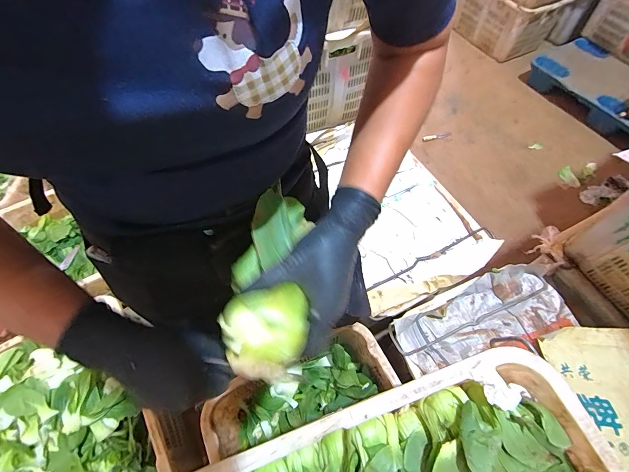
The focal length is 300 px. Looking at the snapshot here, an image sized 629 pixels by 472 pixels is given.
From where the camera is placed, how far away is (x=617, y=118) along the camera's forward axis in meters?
1.835

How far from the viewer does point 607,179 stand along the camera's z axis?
179.5 centimetres

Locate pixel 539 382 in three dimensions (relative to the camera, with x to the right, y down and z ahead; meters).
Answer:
(0.345, 0.224, 0.462)

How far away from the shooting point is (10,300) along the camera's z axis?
22.8 cm

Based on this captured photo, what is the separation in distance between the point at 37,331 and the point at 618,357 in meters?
1.201

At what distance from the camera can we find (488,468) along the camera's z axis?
415mm

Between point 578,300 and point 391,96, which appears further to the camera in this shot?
point 578,300

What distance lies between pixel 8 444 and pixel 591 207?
8.715 feet

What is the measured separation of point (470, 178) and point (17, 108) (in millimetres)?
2084

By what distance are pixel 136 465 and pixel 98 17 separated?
3.779ft

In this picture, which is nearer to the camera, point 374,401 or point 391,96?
point 391,96

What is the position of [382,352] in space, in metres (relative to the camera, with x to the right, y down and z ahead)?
(0.183, 0.316, 0.819)

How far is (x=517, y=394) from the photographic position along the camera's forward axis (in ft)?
1.556

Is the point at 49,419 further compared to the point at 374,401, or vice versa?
the point at 49,419

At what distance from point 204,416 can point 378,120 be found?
2.636ft

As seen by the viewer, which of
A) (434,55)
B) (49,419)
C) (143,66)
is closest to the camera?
(143,66)

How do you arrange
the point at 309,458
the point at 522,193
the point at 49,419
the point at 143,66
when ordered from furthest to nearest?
the point at 522,193, the point at 49,419, the point at 309,458, the point at 143,66

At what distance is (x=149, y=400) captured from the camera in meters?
0.261

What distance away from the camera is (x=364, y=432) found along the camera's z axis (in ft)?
1.648

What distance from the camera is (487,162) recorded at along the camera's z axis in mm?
1911

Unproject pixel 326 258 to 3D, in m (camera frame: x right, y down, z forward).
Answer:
(0.010, 0.020, 0.265)

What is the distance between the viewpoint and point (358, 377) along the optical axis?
3.102ft

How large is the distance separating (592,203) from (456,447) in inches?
77.06
